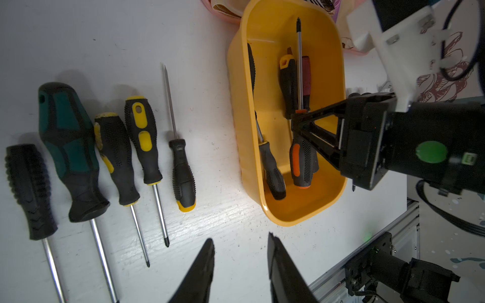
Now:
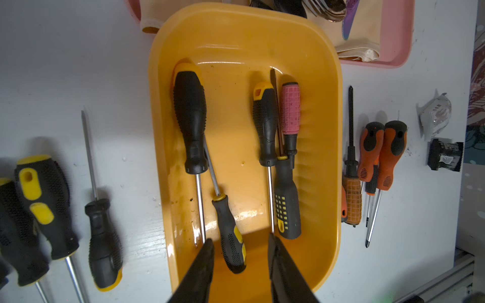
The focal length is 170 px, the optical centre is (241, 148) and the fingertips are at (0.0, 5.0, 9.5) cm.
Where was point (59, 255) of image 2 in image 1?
[153, 180]
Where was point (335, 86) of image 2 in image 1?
[339, 55]
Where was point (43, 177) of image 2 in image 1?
[147, 111]
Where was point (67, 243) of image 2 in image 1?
[157, 171]
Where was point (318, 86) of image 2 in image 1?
[325, 58]
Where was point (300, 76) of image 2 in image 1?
[309, 51]
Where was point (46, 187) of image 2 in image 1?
[149, 120]
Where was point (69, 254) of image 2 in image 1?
[158, 181]
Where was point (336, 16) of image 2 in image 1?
[329, 13]
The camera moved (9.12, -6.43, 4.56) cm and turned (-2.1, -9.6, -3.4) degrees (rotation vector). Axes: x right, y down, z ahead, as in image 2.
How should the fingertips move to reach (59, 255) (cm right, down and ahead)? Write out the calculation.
In image 1: (153, 180)
Lens distortion: small
Corrected for the turn = (153, 180) rotated by (2.1, 9.6, 3.4) degrees = (185, 168)
Shift in x = 185 - 59 = 126 px
Pixels from centre = 185 - 241 = -56 px
Depth = (focal length * move right - pixels from centre * move ahead) / shift = (170 * 9.12 - (-56) * 4.56) / 126 = (1550.4 - (-255.36)) / 126 = 1805.76 / 126 = 14.3 cm
Right of the camera ~ -15.3 cm
Down from the camera ~ 8.5 cm
Offset = (right, down, depth) - fingertips = (-15.3, 8.5, 14.3) - (0.0, 5.0, 9.5) = (-15.3, 3.5, 4.8) cm
Between the fingers? no
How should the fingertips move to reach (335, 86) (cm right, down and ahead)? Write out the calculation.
In image 1: (339, 55)
Lens distortion: small
Corrected for the turn = (339, 55) rotated by (2.1, 9.6, 3.4) degrees = (391, 42)
Shift in x = 391 - 335 = 56 px
Pixels from centre = 391 - 241 = 150 px
Depth = (focal length * move right - pixels from centre * move ahead) / shift = (170 * 9.12 - 150 * 4.56) / 56 = (1550.4 - 684) / 56 = 866.4 / 56 = 15.5 cm
Right of the camera ~ 8.6 cm
Down from the camera ~ -5.3 cm
Offset = (right, down, depth) - fingertips = (8.6, -5.3, 15.5) - (0.0, 5.0, 9.5) = (8.6, -10.3, 6.0) cm
Between the fingers? no
